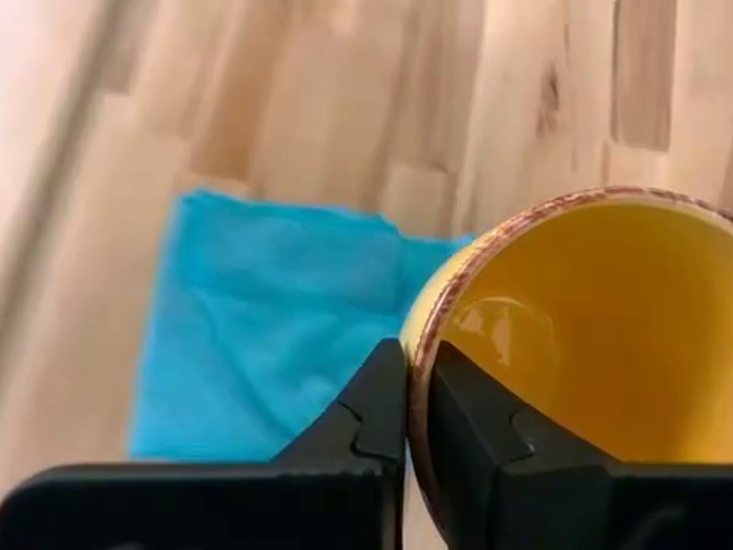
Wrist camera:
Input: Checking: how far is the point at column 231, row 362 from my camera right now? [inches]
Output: I'd estimate 10.7 inches.
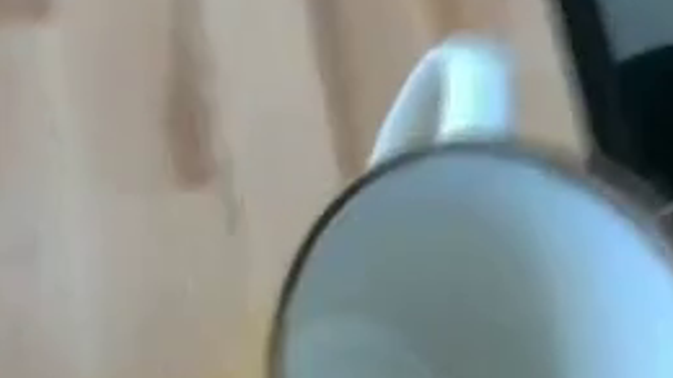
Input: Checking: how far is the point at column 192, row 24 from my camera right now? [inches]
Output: I'd estimate 12.0 inches.
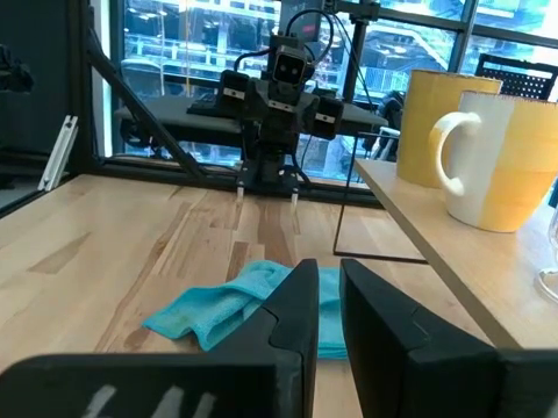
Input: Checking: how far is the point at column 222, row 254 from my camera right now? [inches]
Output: I'd estimate 20.2 inches.
